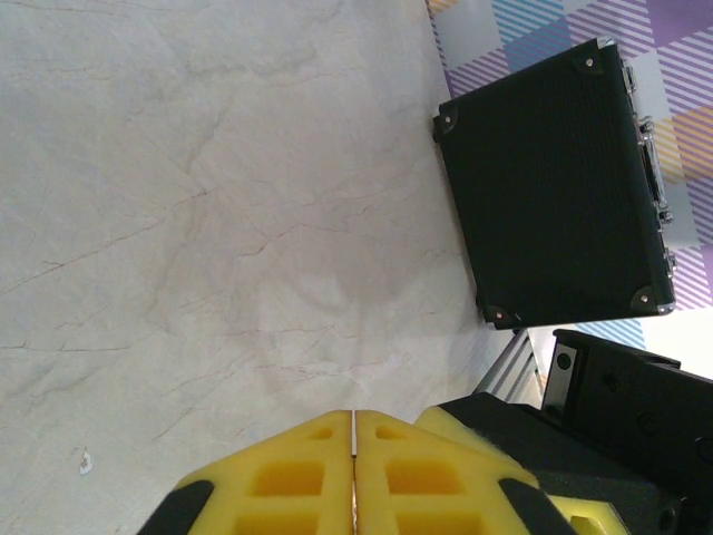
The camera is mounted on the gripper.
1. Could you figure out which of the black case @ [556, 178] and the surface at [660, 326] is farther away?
The surface at [660, 326]
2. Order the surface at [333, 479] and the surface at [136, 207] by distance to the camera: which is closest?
The surface at [333, 479]
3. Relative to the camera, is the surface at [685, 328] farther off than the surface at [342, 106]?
Yes
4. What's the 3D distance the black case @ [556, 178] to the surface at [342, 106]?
Approximately 250 mm
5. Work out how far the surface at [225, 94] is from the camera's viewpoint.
Approximately 304 mm
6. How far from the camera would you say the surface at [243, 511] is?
Approximately 57 mm
